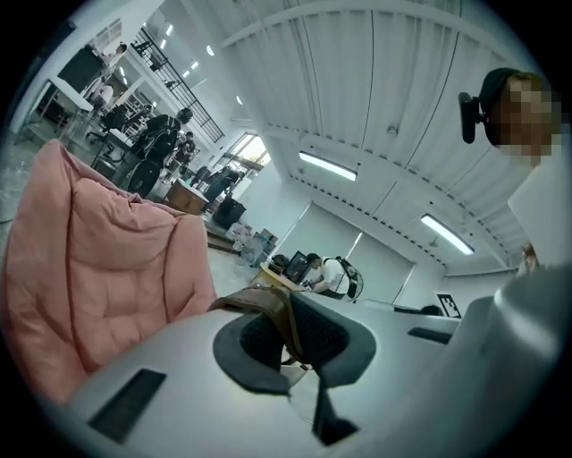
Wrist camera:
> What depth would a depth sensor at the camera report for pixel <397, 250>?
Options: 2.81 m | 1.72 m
2.81 m
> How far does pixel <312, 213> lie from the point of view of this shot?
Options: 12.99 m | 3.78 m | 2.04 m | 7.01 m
3.78 m
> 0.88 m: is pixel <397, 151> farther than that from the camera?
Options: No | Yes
Yes
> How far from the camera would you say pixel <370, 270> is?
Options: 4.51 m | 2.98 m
2.98 m
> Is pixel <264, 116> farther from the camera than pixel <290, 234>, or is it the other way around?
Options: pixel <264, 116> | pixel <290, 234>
pixel <290, 234>
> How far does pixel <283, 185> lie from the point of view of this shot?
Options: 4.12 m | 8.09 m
4.12 m
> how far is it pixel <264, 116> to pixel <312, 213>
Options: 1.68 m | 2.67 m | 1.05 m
2.67 m
